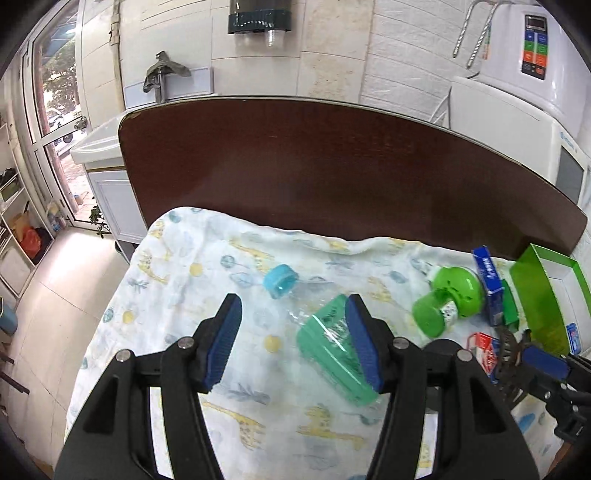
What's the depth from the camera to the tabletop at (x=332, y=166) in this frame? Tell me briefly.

The depth is 0.206 meters.

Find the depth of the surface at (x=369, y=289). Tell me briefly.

It's about 0.231 meters away.

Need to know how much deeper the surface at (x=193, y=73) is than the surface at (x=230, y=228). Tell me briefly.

My estimate is 0.263 meters.

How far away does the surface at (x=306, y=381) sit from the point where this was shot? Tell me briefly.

About 0.163 meters from the camera.

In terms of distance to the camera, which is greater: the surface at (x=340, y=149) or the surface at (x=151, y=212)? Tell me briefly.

The surface at (x=151, y=212), I'd say.

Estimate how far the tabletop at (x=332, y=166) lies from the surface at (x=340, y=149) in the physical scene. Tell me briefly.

Approximately 0.019 meters.

